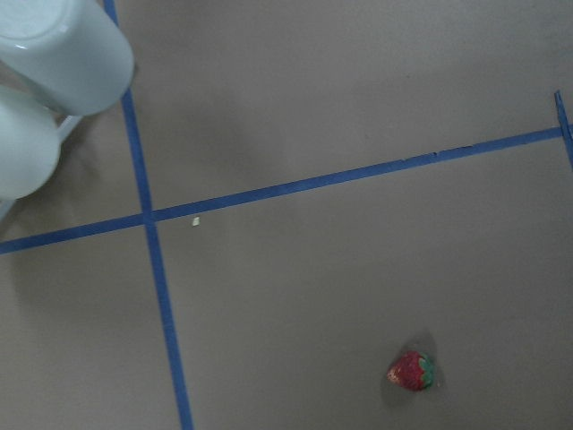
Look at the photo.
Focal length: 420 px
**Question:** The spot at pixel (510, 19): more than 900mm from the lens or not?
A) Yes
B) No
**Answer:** B) No

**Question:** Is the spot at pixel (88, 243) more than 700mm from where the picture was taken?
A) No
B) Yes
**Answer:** A) No

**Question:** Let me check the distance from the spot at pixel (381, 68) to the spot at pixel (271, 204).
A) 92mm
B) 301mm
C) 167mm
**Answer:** C) 167mm

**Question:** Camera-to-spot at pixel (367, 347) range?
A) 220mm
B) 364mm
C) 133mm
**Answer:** B) 364mm

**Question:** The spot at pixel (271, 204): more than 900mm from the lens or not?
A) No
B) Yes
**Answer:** A) No

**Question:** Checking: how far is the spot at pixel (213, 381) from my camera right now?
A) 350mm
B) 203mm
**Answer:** A) 350mm

